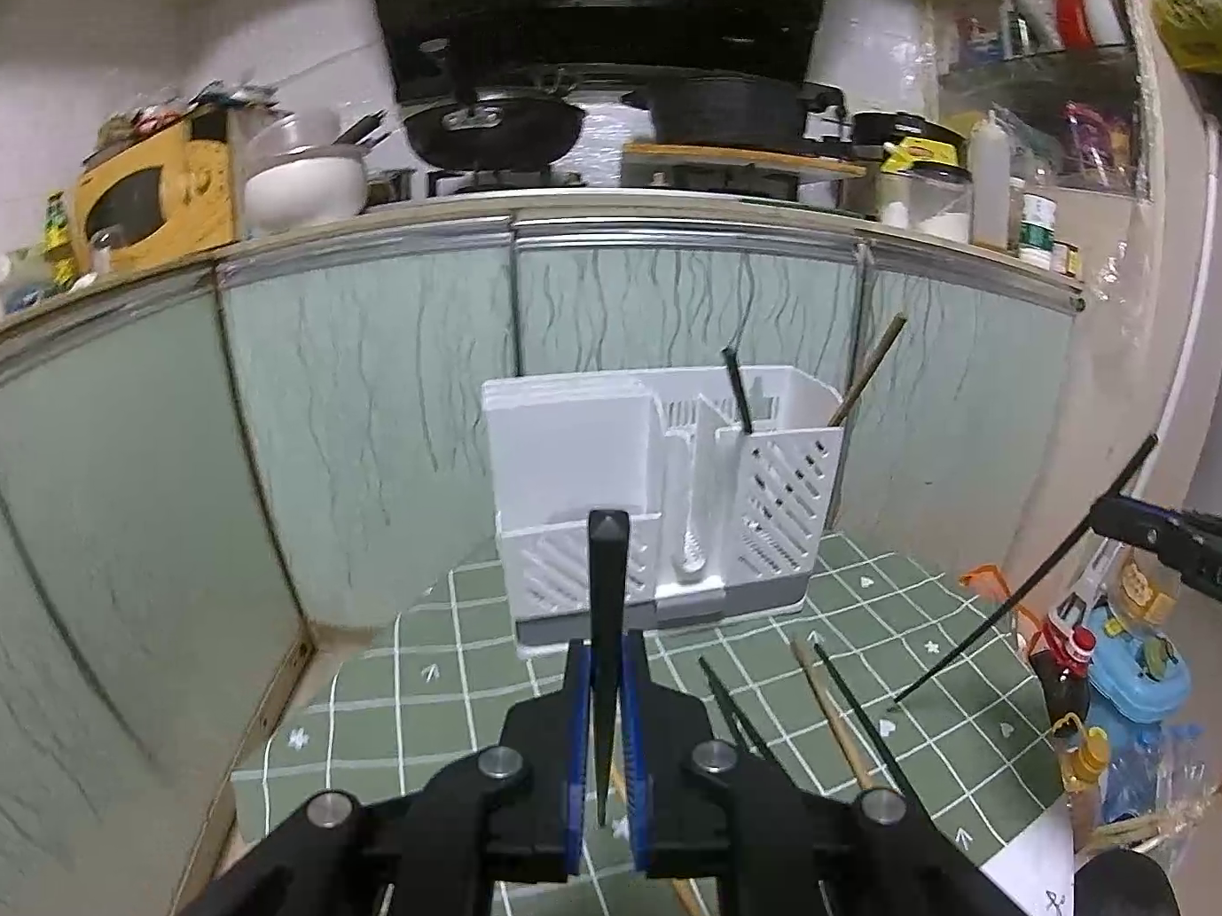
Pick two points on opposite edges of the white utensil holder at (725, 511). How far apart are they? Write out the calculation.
True size: about 18.7 cm
Edge pixels: (658, 370), (685, 624)
Size in pixels = sqrt((685 - 658)^2 + (624 - 370)^2) = 255 px
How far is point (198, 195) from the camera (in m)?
0.649
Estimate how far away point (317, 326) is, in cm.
64.0
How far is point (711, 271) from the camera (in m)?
0.613
